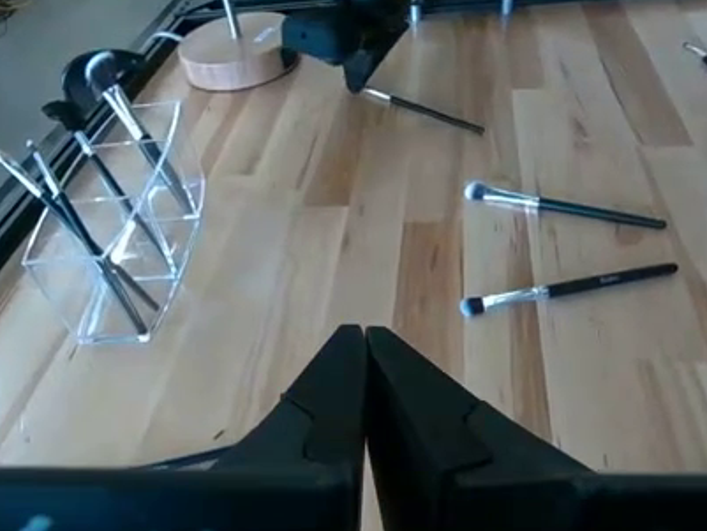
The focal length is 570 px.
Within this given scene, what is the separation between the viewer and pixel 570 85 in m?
0.543

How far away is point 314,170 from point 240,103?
0.164 meters

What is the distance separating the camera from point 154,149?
1.466ft

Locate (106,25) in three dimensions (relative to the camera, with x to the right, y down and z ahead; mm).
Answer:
(-1498, -1454, 3344)

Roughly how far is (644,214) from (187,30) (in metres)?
0.617

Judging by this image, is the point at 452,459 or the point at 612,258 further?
the point at 612,258

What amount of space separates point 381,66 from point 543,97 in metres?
0.179

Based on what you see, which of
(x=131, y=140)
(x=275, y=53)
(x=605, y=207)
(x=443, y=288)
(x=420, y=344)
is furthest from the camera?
(x=275, y=53)

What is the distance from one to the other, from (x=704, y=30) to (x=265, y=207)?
482 millimetres

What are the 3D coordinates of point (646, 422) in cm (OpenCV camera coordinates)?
(14.7, 7.9, 29.7)

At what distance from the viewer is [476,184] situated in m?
0.447

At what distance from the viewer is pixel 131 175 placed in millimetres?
521

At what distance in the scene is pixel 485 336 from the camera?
0.347 m

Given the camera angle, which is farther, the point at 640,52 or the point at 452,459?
the point at 640,52

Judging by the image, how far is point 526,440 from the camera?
6.7 centimetres

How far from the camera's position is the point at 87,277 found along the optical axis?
0.424 meters

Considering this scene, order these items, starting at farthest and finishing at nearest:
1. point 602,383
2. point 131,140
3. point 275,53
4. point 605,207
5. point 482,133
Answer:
point 275,53 → point 131,140 → point 482,133 → point 605,207 → point 602,383

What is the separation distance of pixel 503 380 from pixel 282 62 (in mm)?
449

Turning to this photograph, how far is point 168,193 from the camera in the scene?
48.8 centimetres

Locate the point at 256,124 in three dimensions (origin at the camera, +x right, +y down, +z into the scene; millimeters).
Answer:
(-97, -140, 563)

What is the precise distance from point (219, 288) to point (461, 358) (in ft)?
0.571

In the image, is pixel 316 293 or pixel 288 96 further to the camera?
pixel 288 96

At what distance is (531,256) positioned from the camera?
1.276 ft
